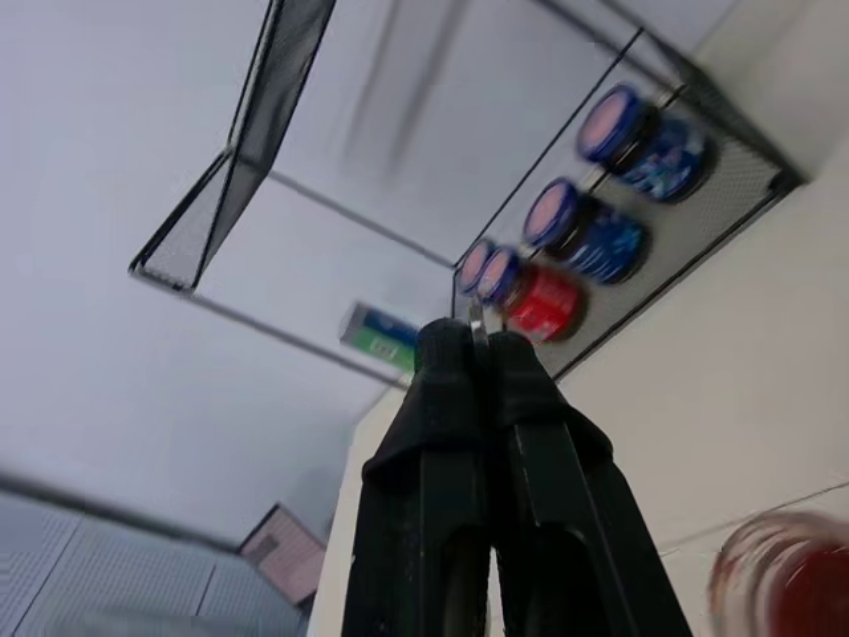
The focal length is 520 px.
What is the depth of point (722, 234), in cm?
32.2
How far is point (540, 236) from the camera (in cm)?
38.5
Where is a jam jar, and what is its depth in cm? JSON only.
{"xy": [573, 226], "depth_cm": 37.7}
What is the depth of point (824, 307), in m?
0.25
